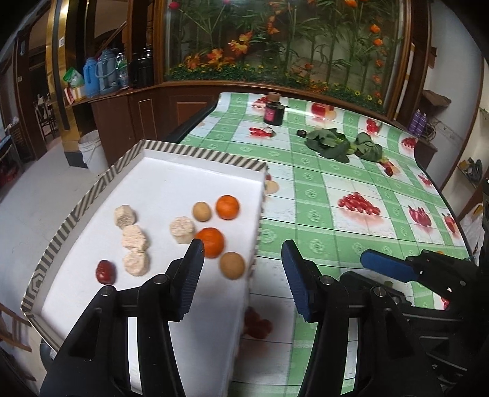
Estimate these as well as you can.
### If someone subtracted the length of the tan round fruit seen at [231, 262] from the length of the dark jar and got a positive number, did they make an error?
No

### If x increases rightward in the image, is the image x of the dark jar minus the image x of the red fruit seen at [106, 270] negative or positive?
Positive

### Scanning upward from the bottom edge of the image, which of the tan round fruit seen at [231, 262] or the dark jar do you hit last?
The dark jar

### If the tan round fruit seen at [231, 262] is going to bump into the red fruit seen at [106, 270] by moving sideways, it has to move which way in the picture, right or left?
Left

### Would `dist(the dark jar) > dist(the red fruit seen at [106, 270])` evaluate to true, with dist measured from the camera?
Yes

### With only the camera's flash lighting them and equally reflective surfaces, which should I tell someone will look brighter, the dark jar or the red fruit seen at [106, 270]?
The red fruit

